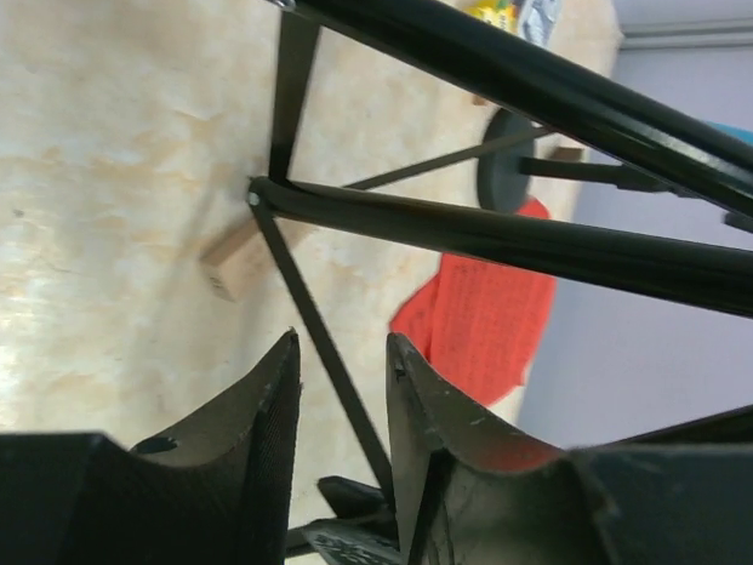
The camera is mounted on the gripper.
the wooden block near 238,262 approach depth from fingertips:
0.093 m
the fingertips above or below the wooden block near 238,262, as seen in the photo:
below
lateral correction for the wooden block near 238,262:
left
